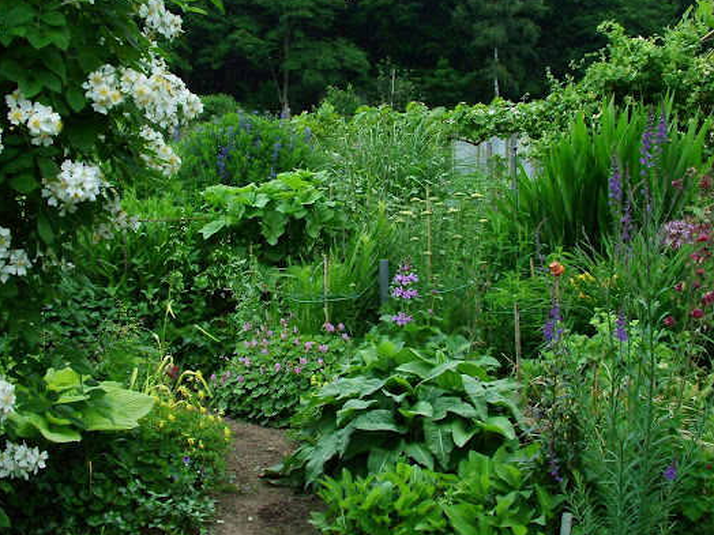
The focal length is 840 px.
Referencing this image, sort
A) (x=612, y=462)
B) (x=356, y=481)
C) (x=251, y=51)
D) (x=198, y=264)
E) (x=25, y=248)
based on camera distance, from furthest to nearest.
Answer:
(x=251, y=51)
(x=198, y=264)
(x=356, y=481)
(x=612, y=462)
(x=25, y=248)

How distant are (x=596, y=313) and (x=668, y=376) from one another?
2.56ft

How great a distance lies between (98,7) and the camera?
2279 mm

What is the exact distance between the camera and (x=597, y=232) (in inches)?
223

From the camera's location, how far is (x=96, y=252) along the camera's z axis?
5246 millimetres

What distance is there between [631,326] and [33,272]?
8.05 ft

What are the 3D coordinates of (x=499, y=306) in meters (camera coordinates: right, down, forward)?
(0.80, 0.22, 4.74)

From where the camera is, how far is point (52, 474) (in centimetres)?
317

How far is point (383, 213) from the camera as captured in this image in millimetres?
5713

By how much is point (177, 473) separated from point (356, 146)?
15.1 ft

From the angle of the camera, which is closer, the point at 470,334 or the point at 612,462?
the point at 612,462

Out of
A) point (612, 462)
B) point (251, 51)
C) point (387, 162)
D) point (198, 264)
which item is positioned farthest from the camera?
point (251, 51)

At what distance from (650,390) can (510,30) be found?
38433 millimetres

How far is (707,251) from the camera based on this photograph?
410 cm

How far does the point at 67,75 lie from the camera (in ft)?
7.24

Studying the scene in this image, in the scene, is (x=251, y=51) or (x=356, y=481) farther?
(x=251, y=51)

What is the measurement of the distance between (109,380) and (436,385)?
1.51 m

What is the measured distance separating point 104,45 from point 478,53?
3893cm

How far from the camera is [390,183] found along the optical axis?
7109 millimetres

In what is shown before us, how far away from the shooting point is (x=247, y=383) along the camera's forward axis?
454 centimetres

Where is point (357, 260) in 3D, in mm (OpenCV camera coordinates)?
(4, -42, 5196)

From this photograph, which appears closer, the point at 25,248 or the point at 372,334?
the point at 25,248

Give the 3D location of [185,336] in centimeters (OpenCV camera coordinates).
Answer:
(-104, 42, 512)
